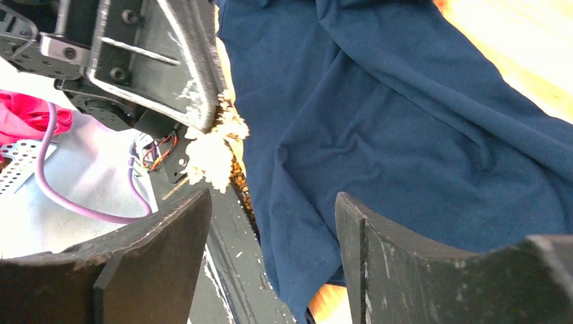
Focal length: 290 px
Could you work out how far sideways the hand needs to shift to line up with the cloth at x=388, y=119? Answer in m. I'd say 0.106m to the right.
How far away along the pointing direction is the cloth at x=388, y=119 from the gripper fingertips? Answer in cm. Around 12.6cm forward.
